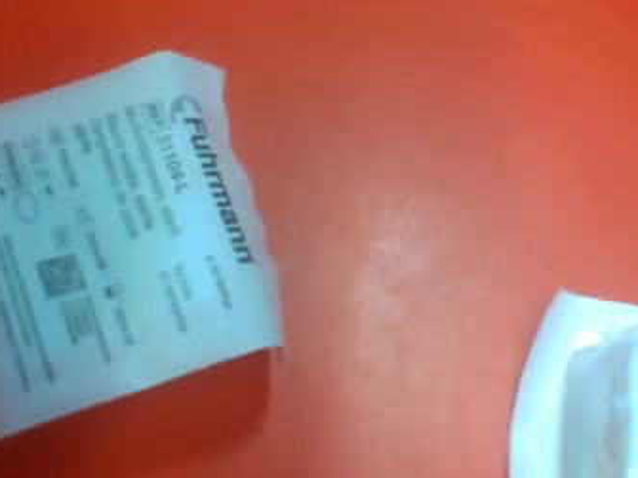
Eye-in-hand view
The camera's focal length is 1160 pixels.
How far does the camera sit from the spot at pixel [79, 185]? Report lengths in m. 0.237 m.
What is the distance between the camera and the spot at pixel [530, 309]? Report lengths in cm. 26.9 cm.
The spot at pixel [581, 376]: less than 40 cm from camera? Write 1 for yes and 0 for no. 1
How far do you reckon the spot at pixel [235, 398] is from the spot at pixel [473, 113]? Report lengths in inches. 3.8 in.
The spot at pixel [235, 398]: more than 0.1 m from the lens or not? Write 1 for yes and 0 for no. 1
